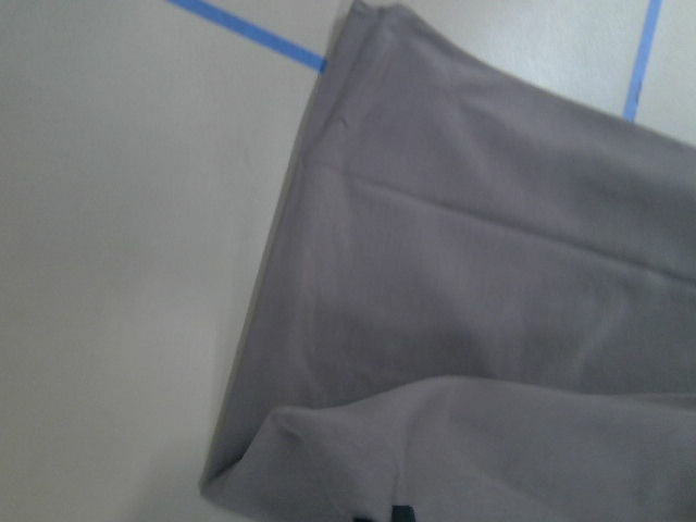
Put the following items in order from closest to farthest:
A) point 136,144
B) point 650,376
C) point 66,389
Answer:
point 66,389 → point 136,144 → point 650,376

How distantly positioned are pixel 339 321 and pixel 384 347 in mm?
31

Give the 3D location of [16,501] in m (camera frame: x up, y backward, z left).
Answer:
(-0.119, -0.251, 0.166)

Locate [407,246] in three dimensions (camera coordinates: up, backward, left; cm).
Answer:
(1.1, -30.9, -3.6)

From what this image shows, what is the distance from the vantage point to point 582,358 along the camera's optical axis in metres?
0.325

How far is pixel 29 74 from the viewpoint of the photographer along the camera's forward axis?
276 millimetres

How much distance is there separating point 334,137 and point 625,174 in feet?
0.670

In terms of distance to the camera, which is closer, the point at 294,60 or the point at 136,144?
the point at 136,144

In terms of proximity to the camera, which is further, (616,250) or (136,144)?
(616,250)

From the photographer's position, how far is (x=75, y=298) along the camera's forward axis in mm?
268

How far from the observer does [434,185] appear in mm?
317

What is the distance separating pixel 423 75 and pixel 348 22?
0.058m

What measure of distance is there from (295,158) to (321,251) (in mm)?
58

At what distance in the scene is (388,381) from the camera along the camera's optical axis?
299 millimetres

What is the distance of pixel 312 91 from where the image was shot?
30.9 cm

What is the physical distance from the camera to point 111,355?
0.269 m

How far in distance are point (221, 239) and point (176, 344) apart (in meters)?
0.062

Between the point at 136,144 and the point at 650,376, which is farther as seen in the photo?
the point at 650,376

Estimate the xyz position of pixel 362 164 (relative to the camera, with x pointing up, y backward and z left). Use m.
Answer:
(0.061, -0.309, -0.009)

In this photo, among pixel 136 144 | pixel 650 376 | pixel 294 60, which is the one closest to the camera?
pixel 136 144

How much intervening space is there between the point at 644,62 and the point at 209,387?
370mm

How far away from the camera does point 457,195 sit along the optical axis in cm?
32.0

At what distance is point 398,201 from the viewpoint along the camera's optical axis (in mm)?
311
